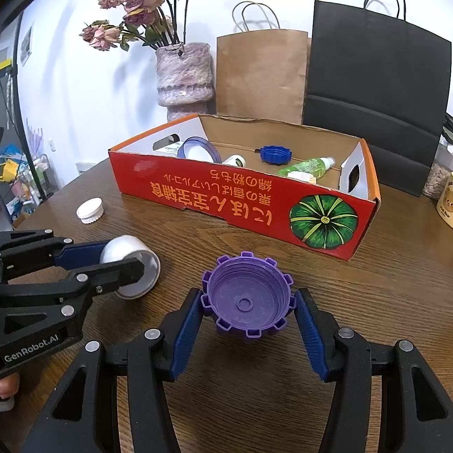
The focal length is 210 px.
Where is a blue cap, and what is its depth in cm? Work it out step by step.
Pixel: (270, 154)
Edges: (260, 153), (291, 156)
Size in pixels = √((291 - 260)² + (156 - 153)²) = 31 px
Physical size ≈ 5.1 cm
Distance from the camera = focal length · physical size / size in pixels = 210 · 5.1 / 31 = 34.5 cm
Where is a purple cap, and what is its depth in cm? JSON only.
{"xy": [247, 296], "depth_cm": 11.9}
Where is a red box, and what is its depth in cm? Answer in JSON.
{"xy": [328, 217], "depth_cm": 16.7}
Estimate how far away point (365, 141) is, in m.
0.273
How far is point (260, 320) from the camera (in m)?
0.108
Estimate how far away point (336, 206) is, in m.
0.157
